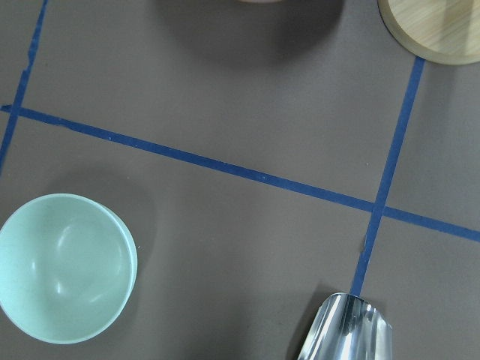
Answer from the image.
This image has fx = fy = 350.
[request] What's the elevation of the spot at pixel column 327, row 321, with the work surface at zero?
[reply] Roughly 1.7cm.
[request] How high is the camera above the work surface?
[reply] Roughly 35.5cm.
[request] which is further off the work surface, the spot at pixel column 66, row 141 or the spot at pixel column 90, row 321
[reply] The spot at pixel column 90, row 321.
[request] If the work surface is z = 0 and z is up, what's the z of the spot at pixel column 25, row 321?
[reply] Roughly 4.5cm.
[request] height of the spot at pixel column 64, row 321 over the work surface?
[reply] Roughly 1.9cm.
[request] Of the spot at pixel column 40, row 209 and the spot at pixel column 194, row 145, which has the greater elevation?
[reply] The spot at pixel column 40, row 209.
